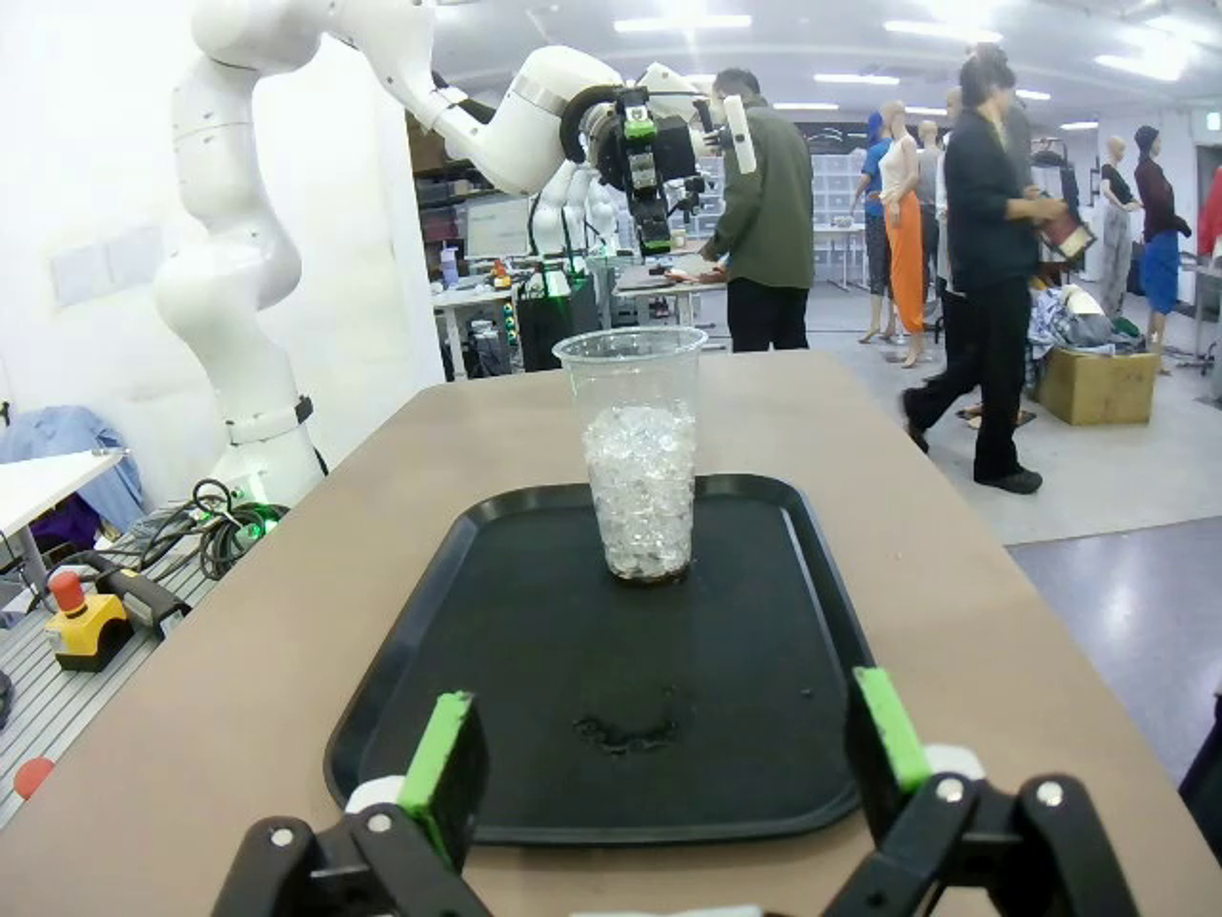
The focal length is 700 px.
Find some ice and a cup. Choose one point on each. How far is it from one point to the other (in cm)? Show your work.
Ice: at (638, 444), depth: about 37.5 cm
Cup: at (631, 373), depth: about 35.6 cm
Difference across the image: about 3.6 cm
Depth difference = 37.5 - 35.6 = 1.9 cm
Straight-line distance = sqrt(difference across the image^2 + depth difference^2) = sqrt(3.6^2 + 1.9^2) = 4.1 cm
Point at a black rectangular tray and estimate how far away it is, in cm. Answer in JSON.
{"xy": [655, 715], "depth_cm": 30.6}
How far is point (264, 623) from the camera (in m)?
0.43
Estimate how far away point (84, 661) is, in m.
0.59
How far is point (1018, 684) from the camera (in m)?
0.27
